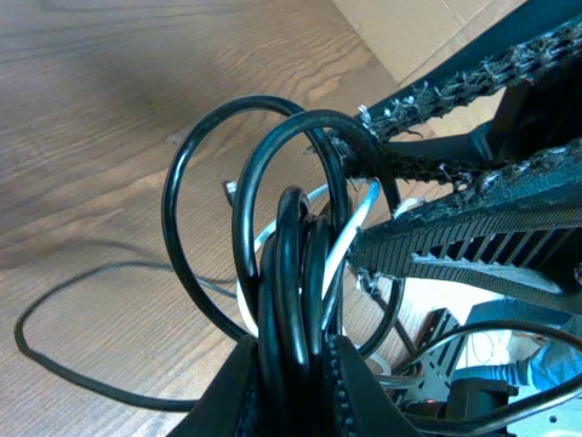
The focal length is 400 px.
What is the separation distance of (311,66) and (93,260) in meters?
0.494

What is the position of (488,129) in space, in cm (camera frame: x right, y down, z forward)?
(6.9, -3.1, 13.7)

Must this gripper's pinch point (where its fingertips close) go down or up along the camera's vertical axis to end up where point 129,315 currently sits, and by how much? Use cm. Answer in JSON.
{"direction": "down", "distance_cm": 6.0}

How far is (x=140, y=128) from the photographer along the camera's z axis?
47.0cm

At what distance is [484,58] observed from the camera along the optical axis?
0.342 ft

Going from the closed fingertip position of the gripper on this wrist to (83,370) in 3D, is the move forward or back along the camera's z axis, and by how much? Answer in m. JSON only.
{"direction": "forward", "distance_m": 0.252}

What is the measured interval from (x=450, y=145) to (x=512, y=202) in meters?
0.064

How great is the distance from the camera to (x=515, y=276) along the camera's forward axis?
0.358ft

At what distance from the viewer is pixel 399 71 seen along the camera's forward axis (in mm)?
821

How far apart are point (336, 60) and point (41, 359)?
661mm

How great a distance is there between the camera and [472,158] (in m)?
0.139

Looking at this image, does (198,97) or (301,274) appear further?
(198,97)

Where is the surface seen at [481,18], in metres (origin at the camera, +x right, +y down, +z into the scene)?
(0.339, -0.354, 0.688)

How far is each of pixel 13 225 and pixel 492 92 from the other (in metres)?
0.403

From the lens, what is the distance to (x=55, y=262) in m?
0.368

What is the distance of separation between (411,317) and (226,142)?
1.219ft

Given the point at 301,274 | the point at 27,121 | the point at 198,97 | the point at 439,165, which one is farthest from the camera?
the point at 198,97

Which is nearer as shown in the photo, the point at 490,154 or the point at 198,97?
the point at 490,154

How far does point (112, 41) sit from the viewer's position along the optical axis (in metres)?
0.495

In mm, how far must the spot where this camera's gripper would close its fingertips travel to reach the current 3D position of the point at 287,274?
24

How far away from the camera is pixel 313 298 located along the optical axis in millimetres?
85

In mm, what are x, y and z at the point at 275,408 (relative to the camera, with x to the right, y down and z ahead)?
(-2, 30, 61)

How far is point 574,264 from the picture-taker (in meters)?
0.103

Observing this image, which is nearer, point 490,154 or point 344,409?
point 344,409

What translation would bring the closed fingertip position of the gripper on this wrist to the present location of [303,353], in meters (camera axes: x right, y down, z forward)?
(0.002, -0.006, -0.015)

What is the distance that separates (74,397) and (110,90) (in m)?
0.333

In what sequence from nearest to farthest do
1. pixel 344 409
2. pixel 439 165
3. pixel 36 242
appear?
pixel 344 409, pixel 439 165, pixel 36 242
